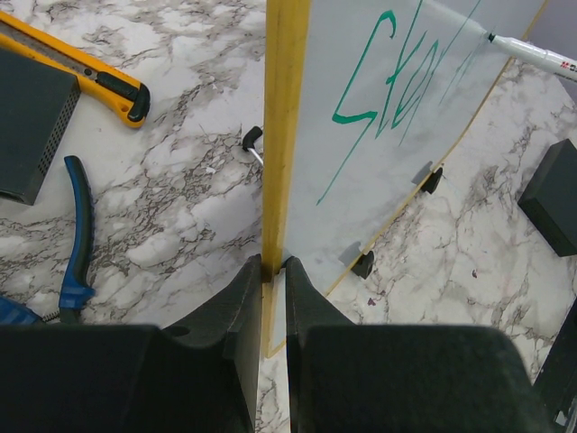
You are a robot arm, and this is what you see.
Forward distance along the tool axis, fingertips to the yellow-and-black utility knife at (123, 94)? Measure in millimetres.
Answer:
175 millimetres
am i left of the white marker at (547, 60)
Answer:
yes
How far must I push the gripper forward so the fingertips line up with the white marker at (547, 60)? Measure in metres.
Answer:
0.109 metres
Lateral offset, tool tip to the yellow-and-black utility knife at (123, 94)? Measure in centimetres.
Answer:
12.7 centimetres left
